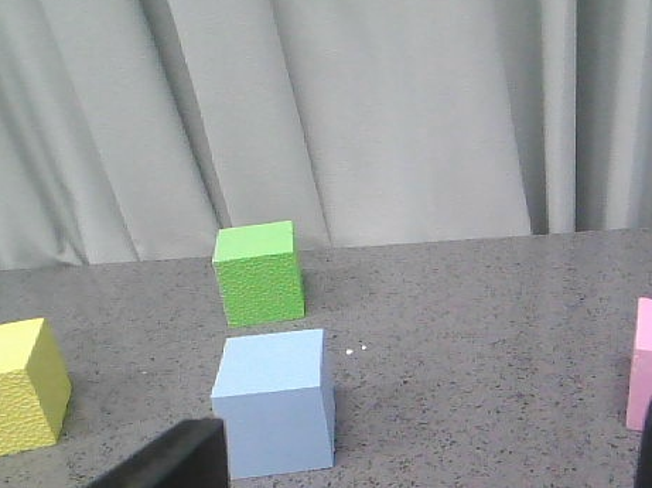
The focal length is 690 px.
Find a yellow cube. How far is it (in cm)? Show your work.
Pixel: (19, 386)
Opposite edges: (23, 321), (23, 451)
Size in the image = 451 - 321 = 130 px
Actual size: about 8.3 cm
Depth = focal length * actual size / size in the image = 690 * 8.3 / 130 = 44.1 cm
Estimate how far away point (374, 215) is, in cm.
67.2
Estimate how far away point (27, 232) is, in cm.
65.9
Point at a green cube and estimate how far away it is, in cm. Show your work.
Pixel: (258, 270)
Opposite edges: (251, 226), (265, 322)
Size in the image = sqrt((265 - 251)^2 + (322 - 226)^2) = 97 px
Actual size: about 8.0 cm
Depth = focal length * actual size / size in the image = 690 * 8.0 / 97 = 56.9 cm
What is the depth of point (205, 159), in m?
0.644
